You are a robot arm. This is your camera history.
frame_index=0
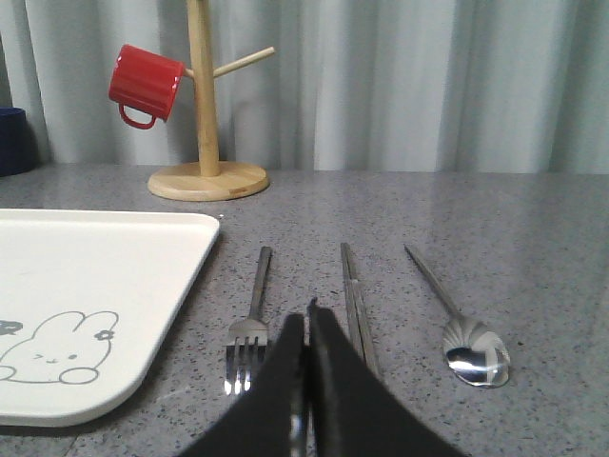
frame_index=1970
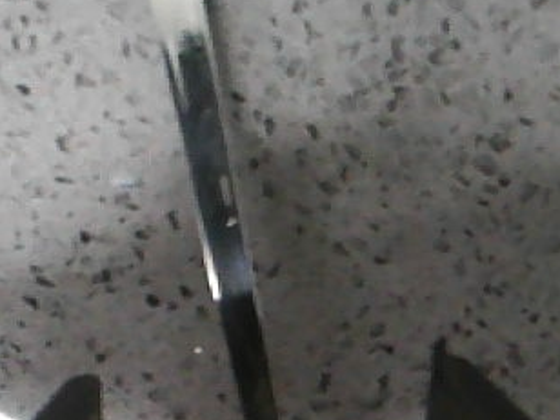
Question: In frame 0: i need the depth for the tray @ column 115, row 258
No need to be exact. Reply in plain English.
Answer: Depth: 394mm.

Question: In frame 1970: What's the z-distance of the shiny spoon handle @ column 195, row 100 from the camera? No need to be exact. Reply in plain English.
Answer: Looks like 140mm.

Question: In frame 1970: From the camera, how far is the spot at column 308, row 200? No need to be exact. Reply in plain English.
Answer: Its depth is about 144mm.

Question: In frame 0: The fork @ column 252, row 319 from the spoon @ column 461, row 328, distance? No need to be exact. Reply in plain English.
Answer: They're about 133mm apart.

